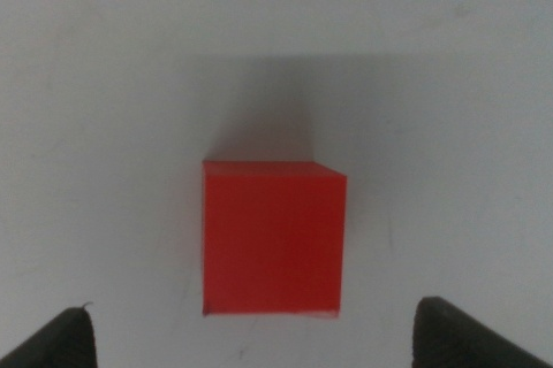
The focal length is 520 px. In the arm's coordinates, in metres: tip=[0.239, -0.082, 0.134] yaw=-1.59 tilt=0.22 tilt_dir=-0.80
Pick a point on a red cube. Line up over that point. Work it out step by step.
Red cube: pixel (272, 236)
Going straight down, the gripper lands at: (224, 269)
Offset right in the image ≈ 0.016 m
Offset up in the image ≈ 0.010 m
Image right, in the arm's axes = (cos(yaw), sin(yaw)) = (cos(-1.59), sin(-1.59)) = (-0.019, -1.000)
Image up, in the arm's axes = (-sin(yaw), cos(yaw)) = (1.000, -0.019)
Move = offset right × image right + offset up × image up = 0.016 × (-0.019, -1.000) + 0.010 × (1.000, -0.019) = (0.010, -0.016) m
Target = tip + move = (0.239, -0.082) + (0.010, -0.016) = (0.249, -0.098) m
Distance to move = √(0.010² + (-0.016)²) = 0.019 m
Lined up already (within 0.02 m)? 0.019 < 0.02, so yes
